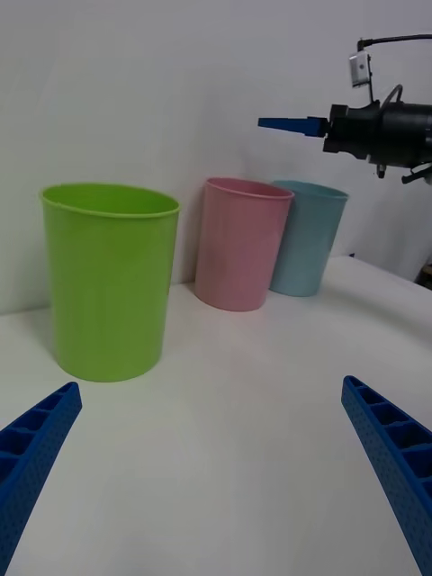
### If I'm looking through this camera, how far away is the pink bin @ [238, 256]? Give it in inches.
23.0 in.

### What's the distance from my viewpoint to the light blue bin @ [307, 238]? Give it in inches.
25.9 in.

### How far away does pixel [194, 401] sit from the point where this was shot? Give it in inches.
16.7 in.

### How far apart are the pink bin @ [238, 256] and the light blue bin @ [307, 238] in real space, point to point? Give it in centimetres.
15.8 cm.

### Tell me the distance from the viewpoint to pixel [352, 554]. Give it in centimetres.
29.2 cm.

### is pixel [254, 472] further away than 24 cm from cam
Yes.

